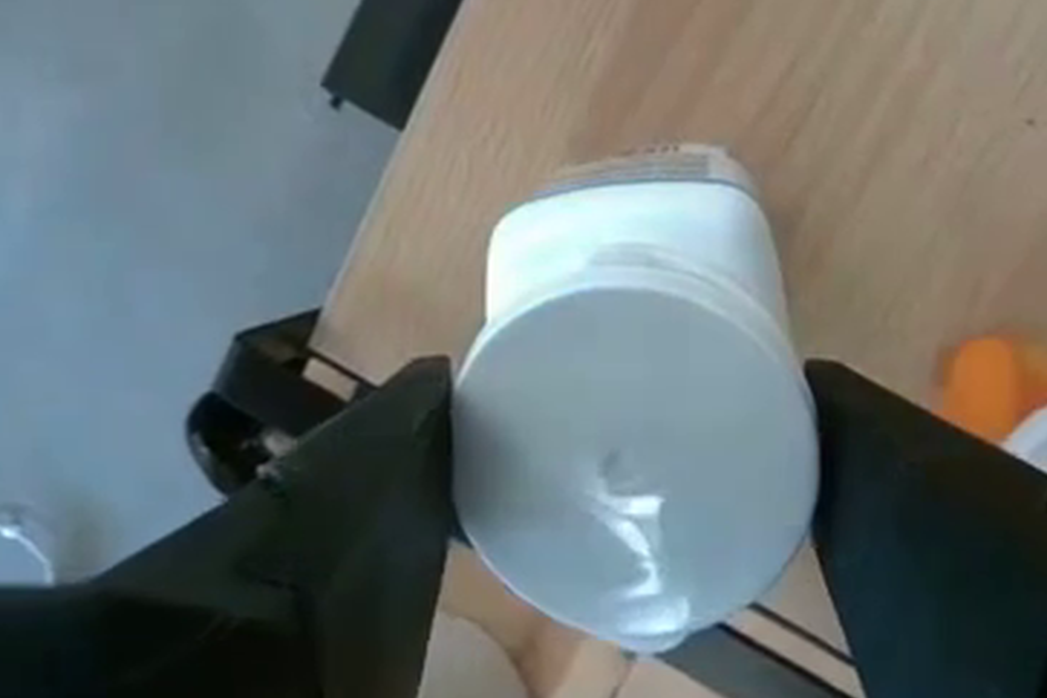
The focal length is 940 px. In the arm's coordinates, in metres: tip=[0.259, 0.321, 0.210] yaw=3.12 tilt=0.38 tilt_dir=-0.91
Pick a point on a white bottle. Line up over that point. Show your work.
White bottle: pixel (635, 425)
Where the gripper would land: (644, 408)
Gap right in the image ≈ 0.002 m
Gap up in the image ≈ 0.002 m
Image right, in the arm's axes = (cos(yaw), sin(yaw)) = (cos(3.12), sin(3.12)) = (-1.000, 0.022)
Image up, in the arm's axes = (-sin(yaw), cos(yaw)) = (-0.022, -1.000)
Move = gap right · image right + gap up · image up = 0.002 · (-1.000, 0.022) + 0.002 · (-0.022, -1.000) = (-0.002, -0.002) m
New position = tip + move = (0.259, 0.321) + (-0.002, -0.002) = (0.257, 0.319) m
Length of the move = √((-0.002)² + (-0.002)²) = 0.003 m
Lined up before moving (within 0.02 m)? 0.003 < 0.02, so yes
